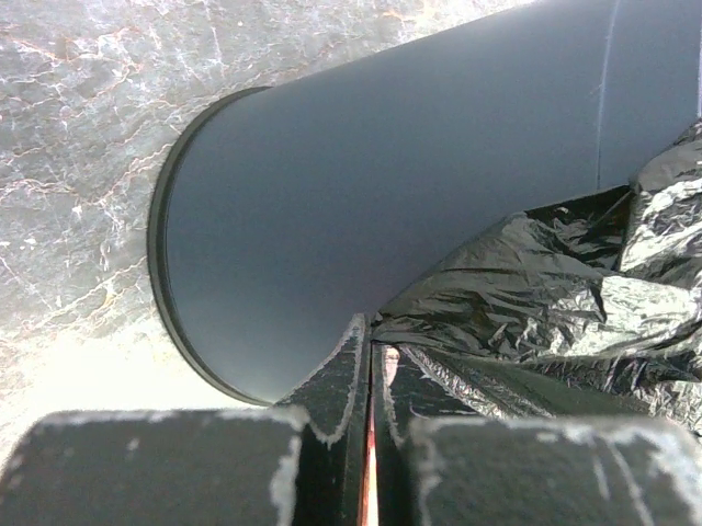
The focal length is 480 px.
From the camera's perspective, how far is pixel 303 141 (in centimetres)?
20.9

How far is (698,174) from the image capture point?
0.397 ft

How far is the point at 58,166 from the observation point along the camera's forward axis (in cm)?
24.4

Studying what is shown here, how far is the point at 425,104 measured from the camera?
16.9 centimetres

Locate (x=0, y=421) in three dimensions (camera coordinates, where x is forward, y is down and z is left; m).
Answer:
(0.227, 0.074, 0.162)

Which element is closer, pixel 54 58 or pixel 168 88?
pixel 54 58

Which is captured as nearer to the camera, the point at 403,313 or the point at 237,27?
the point at 403,313

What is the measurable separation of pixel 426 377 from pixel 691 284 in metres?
0.083

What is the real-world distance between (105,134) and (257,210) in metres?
0.106

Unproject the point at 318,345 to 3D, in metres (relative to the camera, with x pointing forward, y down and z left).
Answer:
(0.210, 0.037, 0.014)

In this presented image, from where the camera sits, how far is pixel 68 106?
0.247 m

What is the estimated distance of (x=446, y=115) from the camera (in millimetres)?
162

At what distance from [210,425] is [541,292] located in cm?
11.2

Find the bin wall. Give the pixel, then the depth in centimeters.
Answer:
[344,186], 18.6 centimeters

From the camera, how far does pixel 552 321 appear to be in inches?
4.91

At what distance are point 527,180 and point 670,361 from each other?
0.218 ft

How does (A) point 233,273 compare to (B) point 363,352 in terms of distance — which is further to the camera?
(A) point 233,273

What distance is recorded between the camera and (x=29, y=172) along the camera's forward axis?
0.235 meters

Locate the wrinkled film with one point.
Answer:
(586,284)
